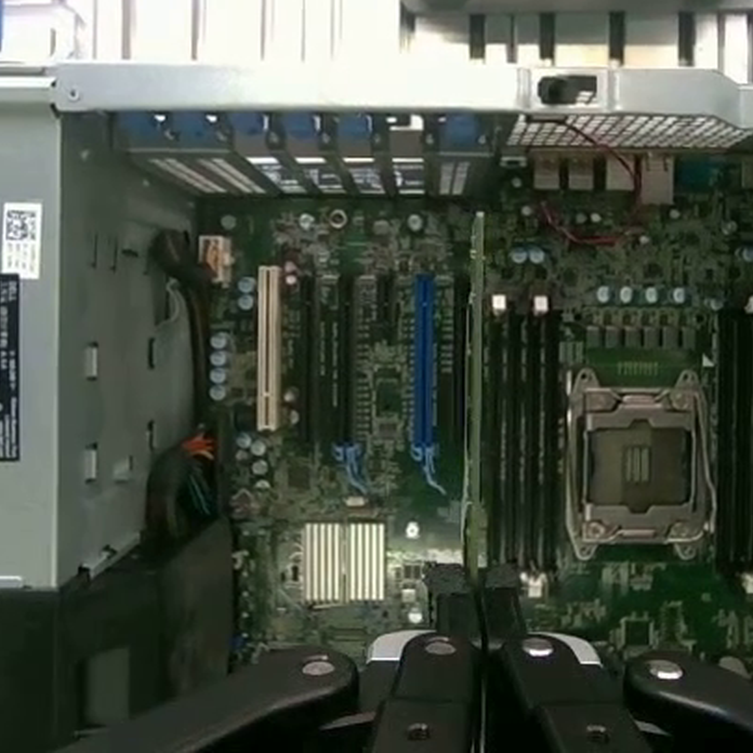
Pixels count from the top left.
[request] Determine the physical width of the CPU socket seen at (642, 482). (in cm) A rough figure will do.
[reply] My estimate is 8 cm.
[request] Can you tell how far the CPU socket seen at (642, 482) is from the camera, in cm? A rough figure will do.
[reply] It's 39 cm away.
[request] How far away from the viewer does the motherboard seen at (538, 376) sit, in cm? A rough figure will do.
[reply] 40 cm from the camera.
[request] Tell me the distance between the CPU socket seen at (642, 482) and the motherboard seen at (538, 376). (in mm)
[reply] Roughly 80 mm in a straight line.
